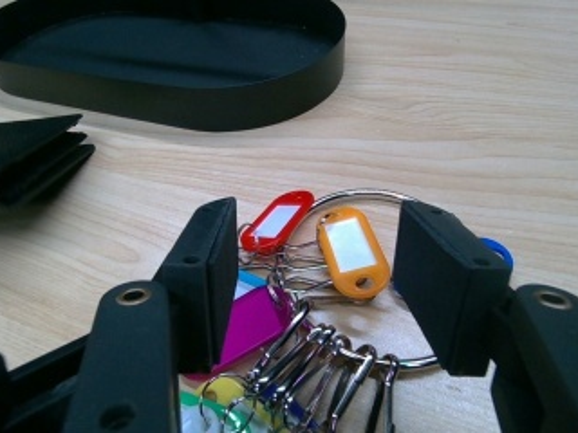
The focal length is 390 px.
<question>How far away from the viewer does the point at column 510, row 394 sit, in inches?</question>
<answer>about 2.6 inches</answer>
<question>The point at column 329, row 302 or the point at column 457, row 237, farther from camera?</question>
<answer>the point at column 329, row 302</answer>
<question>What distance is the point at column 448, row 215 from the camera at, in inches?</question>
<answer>about 3.7 inches</answer>
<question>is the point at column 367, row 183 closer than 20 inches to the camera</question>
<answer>yes</answer>
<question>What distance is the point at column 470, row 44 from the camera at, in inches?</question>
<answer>about 11.6 inches</answer>
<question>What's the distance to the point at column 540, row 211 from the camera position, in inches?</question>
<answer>about 7.2 inches</answer>
